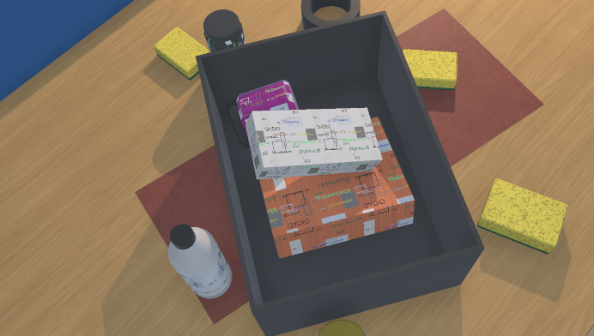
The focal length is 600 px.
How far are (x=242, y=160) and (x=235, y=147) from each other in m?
0.030

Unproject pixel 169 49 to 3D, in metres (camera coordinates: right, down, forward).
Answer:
(-0.233, -0.217, 1.098)

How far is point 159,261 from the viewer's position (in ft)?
3.111

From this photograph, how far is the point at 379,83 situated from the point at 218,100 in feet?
0.937

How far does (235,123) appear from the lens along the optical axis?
906mm

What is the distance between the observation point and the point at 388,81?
0.996 m

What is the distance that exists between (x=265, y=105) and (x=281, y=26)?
0.300 meters

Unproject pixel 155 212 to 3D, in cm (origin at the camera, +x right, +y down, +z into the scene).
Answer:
(-23.1, 7.2, 98.6)

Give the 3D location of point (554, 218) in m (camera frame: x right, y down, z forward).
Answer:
(0.386, 0.075, 0.896)

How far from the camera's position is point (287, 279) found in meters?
0.918

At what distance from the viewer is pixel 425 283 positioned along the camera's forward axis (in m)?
0.832

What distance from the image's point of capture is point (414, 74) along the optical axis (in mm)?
1035

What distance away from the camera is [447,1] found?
3.749 feet

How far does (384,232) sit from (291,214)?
16.6 cm

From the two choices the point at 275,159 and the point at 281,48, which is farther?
the point at 281,48

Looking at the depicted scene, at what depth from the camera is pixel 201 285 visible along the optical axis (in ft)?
2.780

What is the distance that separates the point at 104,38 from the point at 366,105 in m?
0.522

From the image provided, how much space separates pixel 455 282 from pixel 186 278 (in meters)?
0.386

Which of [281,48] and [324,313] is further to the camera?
[281,48]

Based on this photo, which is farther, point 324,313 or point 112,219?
point 112,219

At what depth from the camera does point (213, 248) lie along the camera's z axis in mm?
805
